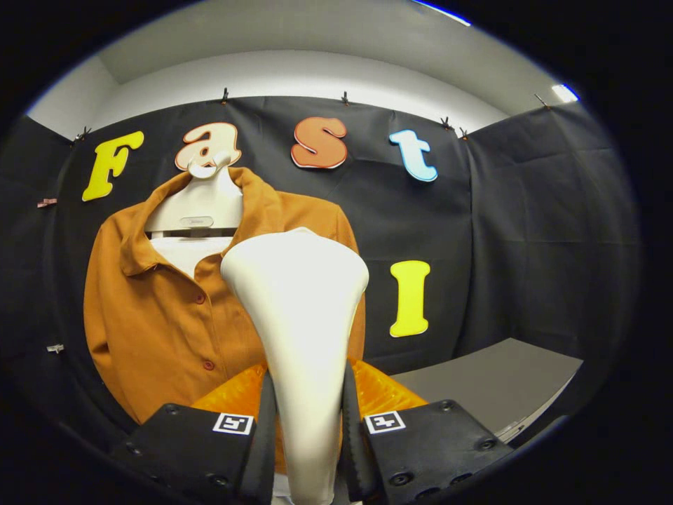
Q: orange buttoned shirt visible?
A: Yep
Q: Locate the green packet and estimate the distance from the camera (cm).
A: No green packet in view
